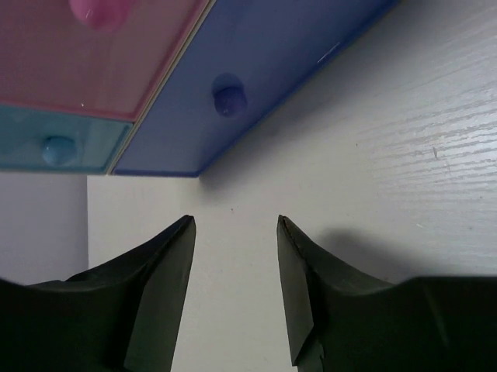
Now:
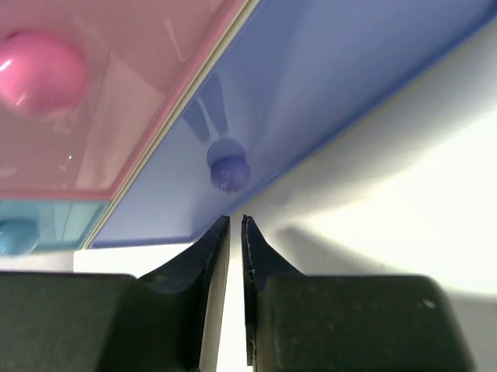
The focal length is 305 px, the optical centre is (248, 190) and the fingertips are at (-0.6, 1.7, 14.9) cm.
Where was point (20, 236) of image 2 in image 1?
[62, 152]
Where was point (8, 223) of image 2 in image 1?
[53, 138]
